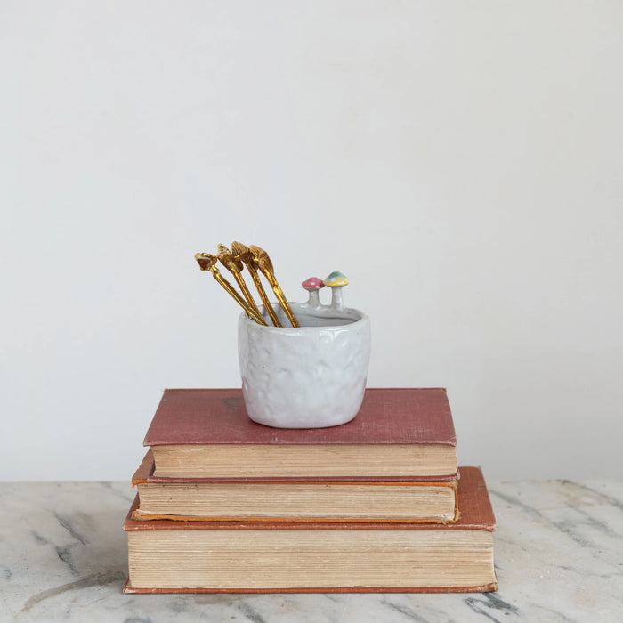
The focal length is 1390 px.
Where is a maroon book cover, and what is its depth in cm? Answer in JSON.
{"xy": [365, 425], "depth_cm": 91.4}
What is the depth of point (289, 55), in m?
1.194
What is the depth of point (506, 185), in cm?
121.5
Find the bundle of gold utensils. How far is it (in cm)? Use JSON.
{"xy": [253, 267], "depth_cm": 93.8}
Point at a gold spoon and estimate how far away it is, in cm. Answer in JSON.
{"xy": [252, 270], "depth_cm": 94.2}
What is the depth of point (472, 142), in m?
1.207
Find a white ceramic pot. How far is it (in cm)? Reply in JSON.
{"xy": [305, 367], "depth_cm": 89.0}
